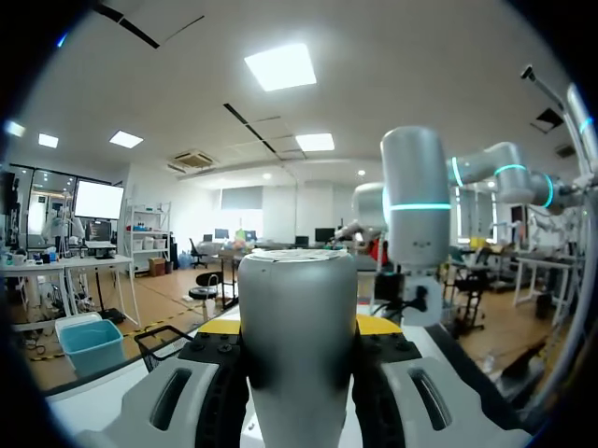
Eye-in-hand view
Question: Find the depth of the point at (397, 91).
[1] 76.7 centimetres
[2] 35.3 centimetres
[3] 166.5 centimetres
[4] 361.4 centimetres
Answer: [3]

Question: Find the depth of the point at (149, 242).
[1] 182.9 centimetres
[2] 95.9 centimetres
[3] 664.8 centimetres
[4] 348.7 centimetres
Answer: [4]

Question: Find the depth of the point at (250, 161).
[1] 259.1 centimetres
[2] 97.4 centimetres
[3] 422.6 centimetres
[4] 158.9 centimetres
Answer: [3]

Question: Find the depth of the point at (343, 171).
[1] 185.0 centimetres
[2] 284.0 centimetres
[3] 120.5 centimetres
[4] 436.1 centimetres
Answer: [4]

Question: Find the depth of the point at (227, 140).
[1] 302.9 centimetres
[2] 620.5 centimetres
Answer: [1]

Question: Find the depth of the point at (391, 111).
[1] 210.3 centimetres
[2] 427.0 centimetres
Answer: [1]

